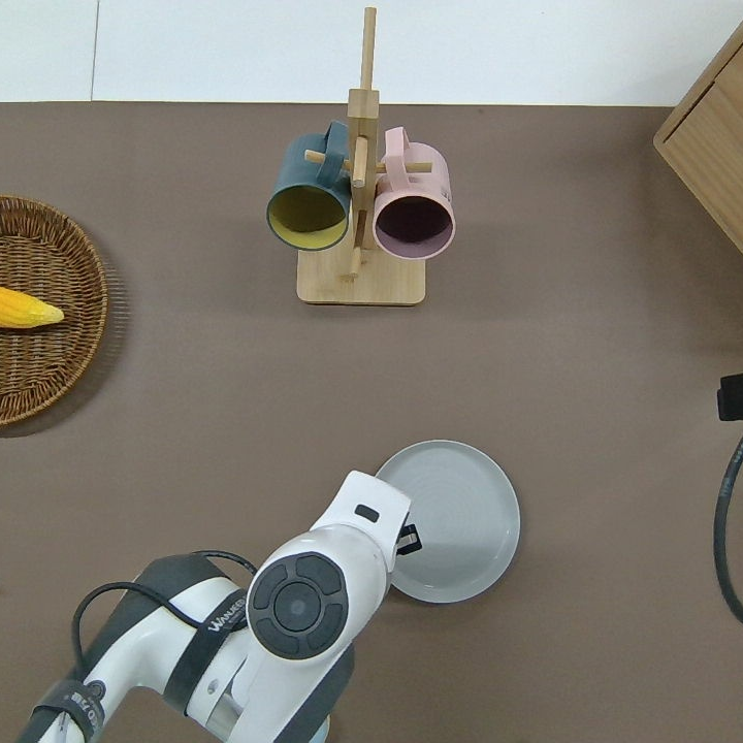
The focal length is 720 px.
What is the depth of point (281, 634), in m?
0.479
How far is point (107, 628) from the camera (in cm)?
51.4
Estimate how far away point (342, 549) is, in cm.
52.5
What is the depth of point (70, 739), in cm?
44.9
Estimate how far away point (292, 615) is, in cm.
48.2
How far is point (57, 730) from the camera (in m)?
0.448
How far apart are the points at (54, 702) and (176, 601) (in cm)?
10.2
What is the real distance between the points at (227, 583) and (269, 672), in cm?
10.2
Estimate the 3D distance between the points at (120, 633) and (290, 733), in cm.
14.1
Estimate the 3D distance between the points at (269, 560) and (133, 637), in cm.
11.4
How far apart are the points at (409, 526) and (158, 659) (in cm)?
29.6
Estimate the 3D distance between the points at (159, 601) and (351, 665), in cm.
15.3
